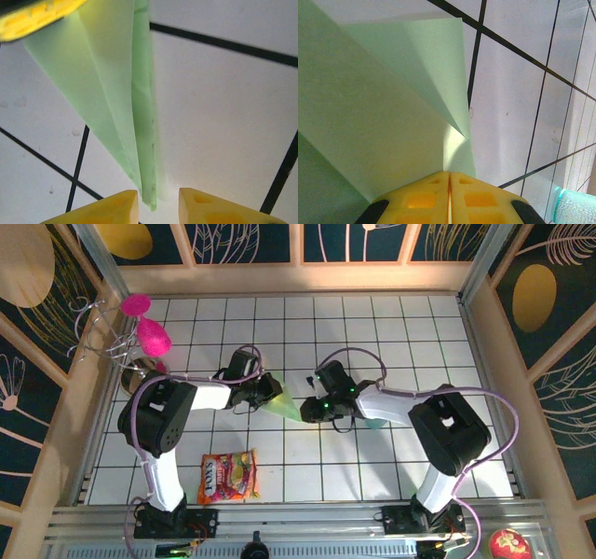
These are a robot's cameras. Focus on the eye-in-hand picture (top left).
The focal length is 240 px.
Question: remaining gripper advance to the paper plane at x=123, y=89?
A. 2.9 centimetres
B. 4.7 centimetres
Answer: B

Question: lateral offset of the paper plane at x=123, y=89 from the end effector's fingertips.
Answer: left 1.7 centimetres

